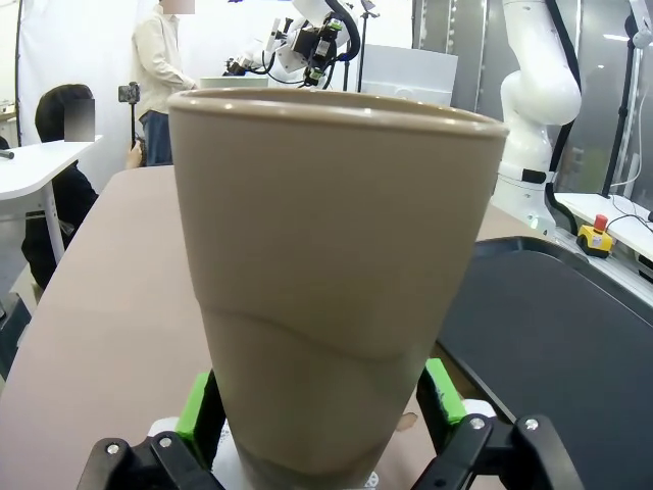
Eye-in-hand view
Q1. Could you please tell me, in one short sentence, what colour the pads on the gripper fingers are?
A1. The pads on the gripper fingers are bright green.

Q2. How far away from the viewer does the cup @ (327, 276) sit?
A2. 6.2 cm

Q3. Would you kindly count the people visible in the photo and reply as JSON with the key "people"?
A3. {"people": 2}

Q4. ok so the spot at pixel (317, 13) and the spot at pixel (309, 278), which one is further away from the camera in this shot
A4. the spot at pixel (317, 13)

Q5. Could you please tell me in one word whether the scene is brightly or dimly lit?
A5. Brightly

